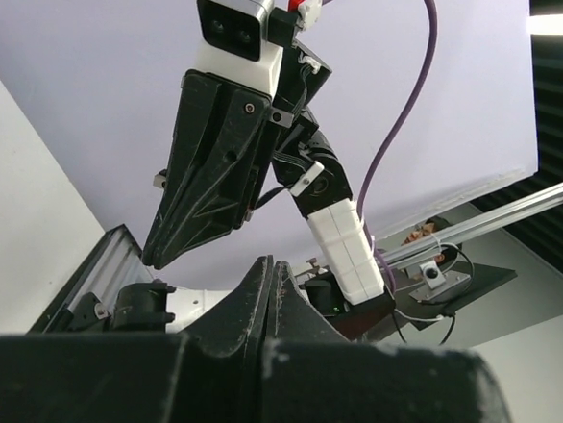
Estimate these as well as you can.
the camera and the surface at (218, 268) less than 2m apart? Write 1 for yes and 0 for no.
1
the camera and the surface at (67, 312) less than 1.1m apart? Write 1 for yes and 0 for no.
1
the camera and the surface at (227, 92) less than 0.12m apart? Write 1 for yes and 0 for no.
0
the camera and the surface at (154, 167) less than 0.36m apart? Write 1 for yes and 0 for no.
0
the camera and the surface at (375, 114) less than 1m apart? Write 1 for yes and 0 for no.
1
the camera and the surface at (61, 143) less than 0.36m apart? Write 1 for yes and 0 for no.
0
